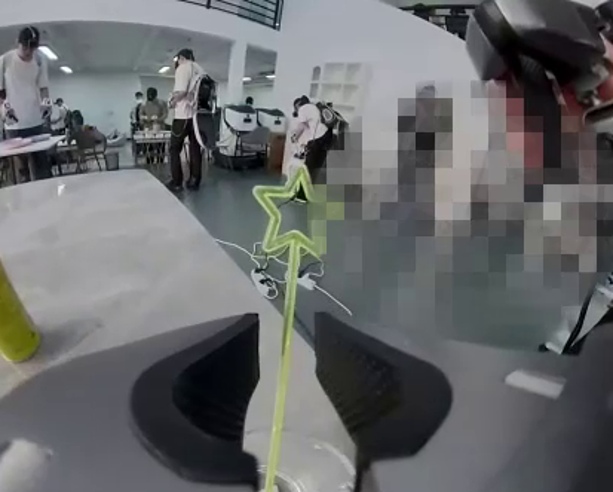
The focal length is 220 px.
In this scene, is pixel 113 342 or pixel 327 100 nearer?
pixel 113 342

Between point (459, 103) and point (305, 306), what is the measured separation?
2.768 metres

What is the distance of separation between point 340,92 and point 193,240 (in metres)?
3.333

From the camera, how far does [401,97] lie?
2427 millimetres

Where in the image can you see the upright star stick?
[291, 269]

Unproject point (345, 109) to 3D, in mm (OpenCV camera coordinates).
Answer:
(599, -1954, 2858)

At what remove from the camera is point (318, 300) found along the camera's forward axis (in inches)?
56.63

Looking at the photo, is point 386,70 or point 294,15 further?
point 294,15

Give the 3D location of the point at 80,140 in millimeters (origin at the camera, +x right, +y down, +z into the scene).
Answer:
(-2989, -1274, 1899)

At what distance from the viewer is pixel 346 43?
2.524 m

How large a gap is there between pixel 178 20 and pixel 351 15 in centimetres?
277.1

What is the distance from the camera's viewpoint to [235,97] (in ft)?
11.420

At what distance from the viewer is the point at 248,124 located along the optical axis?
318.0 centimetres

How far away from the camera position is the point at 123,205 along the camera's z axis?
45.6 cm

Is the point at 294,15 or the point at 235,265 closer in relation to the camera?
the point at 235,265

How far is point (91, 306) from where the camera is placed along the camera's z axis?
0.219 meters

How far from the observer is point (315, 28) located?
271.6cm

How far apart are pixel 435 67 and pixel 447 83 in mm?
260
